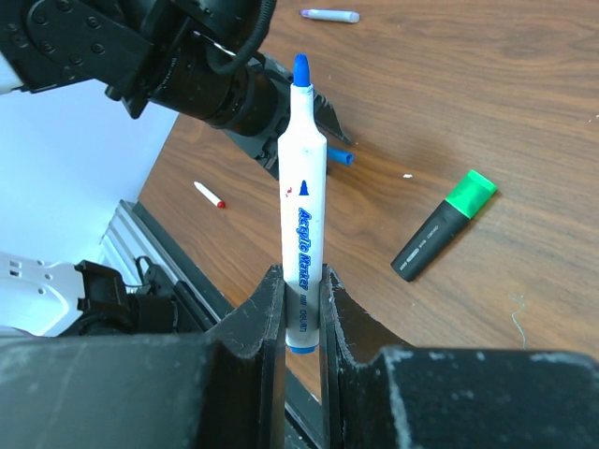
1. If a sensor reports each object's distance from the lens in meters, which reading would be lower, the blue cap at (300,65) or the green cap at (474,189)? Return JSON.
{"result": "the blue cap"}
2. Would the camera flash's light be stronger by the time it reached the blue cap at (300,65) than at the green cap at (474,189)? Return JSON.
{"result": "yes"}
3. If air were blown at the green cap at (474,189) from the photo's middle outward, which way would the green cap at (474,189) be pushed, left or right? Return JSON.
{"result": "right"}
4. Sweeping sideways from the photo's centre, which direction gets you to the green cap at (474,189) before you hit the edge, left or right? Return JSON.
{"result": "right"}
